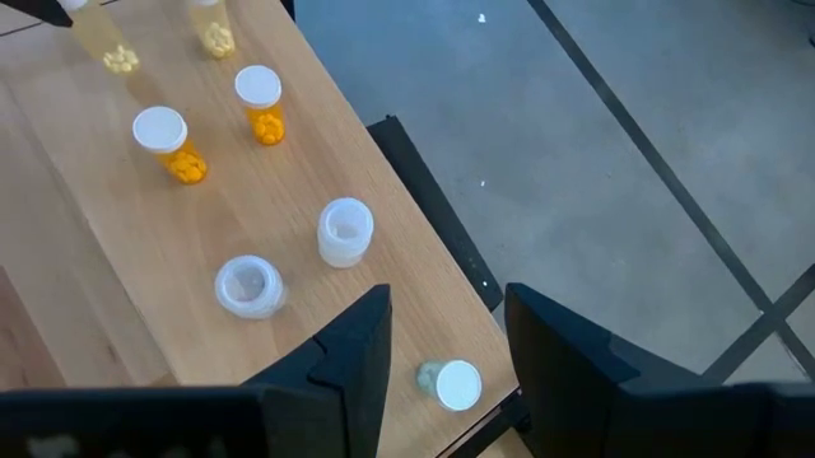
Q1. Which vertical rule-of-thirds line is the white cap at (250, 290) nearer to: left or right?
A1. left

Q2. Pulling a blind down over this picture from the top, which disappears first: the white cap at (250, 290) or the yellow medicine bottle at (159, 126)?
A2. the yellow medicine bottle

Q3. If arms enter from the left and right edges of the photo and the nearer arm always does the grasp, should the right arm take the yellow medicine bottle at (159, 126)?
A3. no

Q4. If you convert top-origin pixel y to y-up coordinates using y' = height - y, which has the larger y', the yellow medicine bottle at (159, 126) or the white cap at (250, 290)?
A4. the yellow medicine bottle

